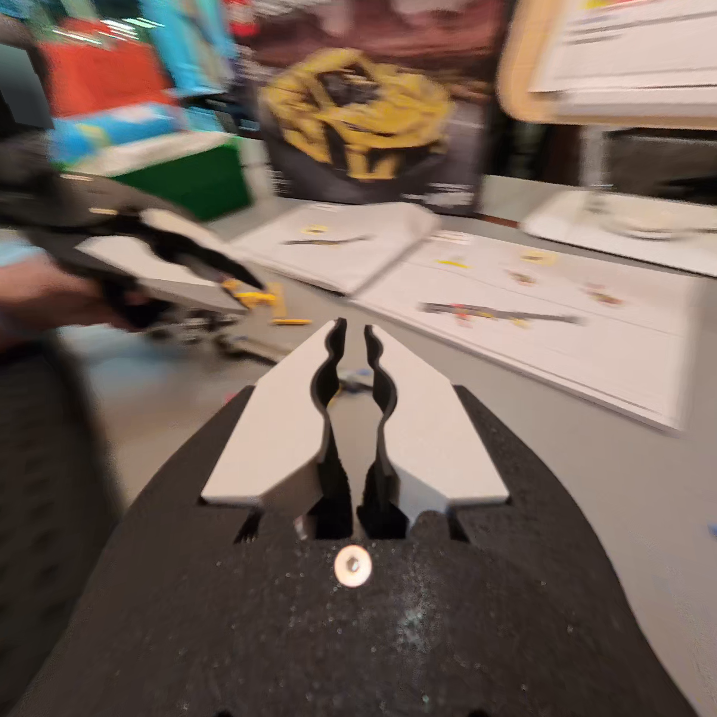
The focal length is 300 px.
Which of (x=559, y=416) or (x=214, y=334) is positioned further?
(x=214, y=334)

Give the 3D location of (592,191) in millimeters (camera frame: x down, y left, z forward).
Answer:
(-217, -304, 391)

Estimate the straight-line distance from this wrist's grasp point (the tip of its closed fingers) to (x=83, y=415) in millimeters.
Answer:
247

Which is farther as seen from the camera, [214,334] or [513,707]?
[214,334]

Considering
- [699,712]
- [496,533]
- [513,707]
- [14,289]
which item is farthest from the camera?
[14,289]

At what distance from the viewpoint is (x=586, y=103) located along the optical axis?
26.5 cm

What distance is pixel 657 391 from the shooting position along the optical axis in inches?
8.12

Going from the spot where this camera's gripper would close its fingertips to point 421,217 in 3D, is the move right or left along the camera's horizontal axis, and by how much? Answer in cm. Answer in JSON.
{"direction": "right", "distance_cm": 8.4}

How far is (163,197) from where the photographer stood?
0.476 meters

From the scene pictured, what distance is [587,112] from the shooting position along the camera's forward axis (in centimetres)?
27.3

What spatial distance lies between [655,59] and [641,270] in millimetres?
169

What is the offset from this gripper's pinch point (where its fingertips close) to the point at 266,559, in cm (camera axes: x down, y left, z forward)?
(4.9, 1.5, -10.2)

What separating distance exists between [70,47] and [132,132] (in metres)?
0.272

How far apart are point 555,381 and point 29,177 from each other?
38.7 centimetres

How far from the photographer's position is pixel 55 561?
0.525 feet

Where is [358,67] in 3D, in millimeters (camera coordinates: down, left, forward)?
(-370, 0, 383)

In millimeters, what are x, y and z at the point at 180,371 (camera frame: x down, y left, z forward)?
(12, 165, 279)

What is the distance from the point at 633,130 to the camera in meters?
2.639

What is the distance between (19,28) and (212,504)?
0.254m

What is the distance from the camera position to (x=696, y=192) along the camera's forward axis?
1569 millimetres

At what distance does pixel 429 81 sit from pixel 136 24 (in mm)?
6723

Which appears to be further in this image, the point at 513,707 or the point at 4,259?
the point at 4,259

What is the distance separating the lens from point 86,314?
25.1 cm

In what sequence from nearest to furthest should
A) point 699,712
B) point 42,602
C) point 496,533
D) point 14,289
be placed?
point 496,533 → point 699,712 → point 42,602 → point 14,289

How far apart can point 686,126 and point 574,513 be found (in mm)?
363

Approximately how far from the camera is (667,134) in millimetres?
2467

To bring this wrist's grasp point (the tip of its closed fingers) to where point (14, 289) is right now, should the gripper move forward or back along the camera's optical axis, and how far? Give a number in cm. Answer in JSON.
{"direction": "forward", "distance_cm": 7.6}
